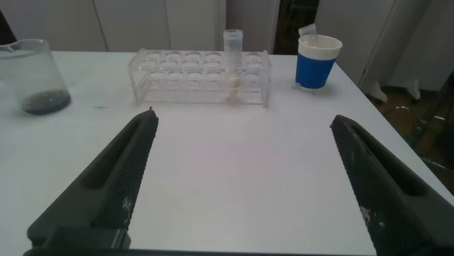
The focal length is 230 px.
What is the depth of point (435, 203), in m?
0.072
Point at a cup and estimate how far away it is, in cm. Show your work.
Location: (319, 47)
Edge pixels: (316, 90), (321, 36)
Size in pixels = sqrt((321 - 316)^2 + (90 - 36)^2) = 54 px
Real size ≈ 10.3 cm
Depth = focal length * real size / size in pixels = 230 * 10.3 / 54 = 43.9 cm
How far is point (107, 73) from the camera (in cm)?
50.9
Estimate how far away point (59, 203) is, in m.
0.069
